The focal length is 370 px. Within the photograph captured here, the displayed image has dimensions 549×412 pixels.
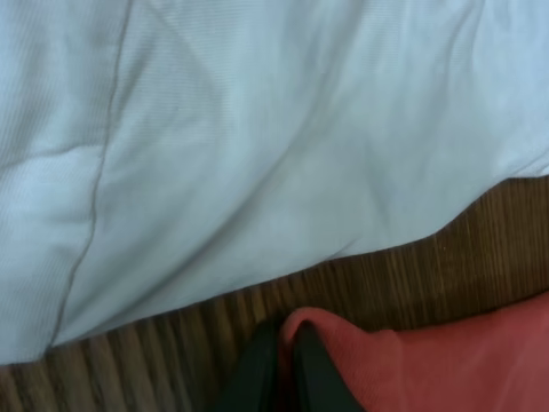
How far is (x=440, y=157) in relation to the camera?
0.370 ft

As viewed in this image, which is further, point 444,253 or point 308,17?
point 444,253

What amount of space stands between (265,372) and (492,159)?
0.331 ft

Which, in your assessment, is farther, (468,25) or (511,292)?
(511,292)

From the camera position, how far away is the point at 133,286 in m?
0.085

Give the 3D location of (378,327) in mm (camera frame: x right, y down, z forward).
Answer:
(35, 41, 122)

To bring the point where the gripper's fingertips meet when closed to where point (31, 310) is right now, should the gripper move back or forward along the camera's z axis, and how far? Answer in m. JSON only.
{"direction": "back", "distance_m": 0.017}

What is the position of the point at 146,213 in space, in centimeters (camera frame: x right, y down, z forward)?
(-2.9, 0.2, 8.5)

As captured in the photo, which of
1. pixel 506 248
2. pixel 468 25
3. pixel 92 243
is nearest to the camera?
pixel 92 243

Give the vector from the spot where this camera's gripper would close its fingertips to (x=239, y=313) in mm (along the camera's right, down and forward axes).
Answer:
(-12, -4, 9)

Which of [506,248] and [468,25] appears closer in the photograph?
[468,25]

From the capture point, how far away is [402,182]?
0.360ft

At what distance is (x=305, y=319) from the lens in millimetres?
106

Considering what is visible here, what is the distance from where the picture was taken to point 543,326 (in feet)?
0.440

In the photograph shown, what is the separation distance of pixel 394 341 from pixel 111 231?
0.285ft

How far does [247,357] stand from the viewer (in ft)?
0.237

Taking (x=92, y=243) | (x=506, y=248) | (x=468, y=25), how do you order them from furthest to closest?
(x=506, y=248), (x=468, y=25), (x=92, y=243)

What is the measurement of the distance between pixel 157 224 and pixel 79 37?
0.136 ft

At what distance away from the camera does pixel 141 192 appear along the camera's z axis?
0.085 meters

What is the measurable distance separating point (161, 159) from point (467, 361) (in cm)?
11.5

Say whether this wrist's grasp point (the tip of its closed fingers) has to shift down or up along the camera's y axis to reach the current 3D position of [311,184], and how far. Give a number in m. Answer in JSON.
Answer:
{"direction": "up", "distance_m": 0.040}

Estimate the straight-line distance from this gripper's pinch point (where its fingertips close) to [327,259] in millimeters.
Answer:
27

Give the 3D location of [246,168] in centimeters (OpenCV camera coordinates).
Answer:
(-0.7, -0.9, 9.2)

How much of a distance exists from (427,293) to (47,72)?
12.5cm

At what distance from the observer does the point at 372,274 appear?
117mm

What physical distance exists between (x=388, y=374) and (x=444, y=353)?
0.022 meters

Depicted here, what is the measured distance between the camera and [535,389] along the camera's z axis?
0.434 ft
